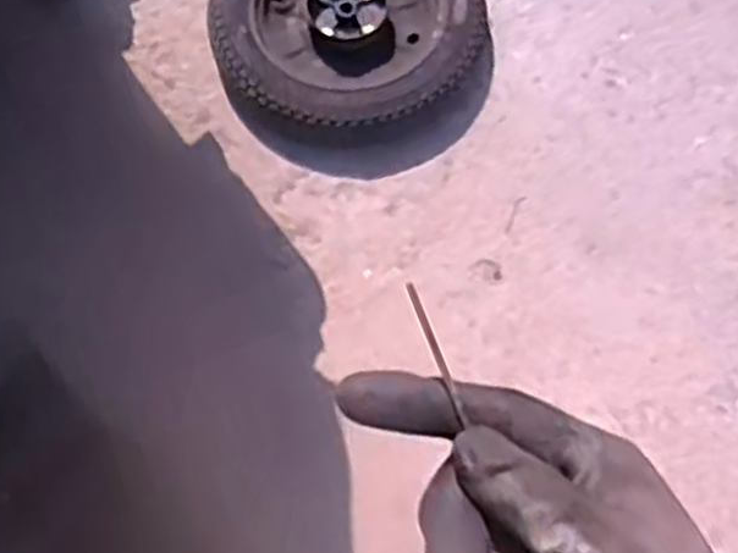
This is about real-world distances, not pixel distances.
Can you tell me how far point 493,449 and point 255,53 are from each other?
1.232m

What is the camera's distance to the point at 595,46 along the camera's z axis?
5.191 ft

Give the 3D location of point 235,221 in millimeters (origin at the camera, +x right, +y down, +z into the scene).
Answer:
(-210, -88, 1482)

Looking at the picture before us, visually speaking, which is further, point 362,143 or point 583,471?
point 362,143

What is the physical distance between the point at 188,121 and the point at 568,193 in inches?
24.22

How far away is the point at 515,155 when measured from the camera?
152.6 centimetres

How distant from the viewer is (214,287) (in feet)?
4.806

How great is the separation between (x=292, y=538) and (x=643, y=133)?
0.823 m

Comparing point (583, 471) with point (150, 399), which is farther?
point (150, 399)

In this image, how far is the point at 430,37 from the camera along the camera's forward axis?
1538mm

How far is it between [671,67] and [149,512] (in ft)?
3.529

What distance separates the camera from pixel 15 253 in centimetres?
146.8

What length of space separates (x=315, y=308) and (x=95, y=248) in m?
0.361

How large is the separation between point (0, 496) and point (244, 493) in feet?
1.136

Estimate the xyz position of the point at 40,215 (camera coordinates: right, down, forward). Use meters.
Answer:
(-0.522, -0.098, 1.488)

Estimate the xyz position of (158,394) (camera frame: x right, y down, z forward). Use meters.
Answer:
(-0.316, 0.174, 1.439)

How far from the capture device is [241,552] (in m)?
1.385

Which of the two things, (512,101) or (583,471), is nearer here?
(583,471)

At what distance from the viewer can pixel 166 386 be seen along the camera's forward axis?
4.730ft

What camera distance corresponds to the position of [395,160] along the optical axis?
1.510m

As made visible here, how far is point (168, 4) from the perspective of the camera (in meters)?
1.601
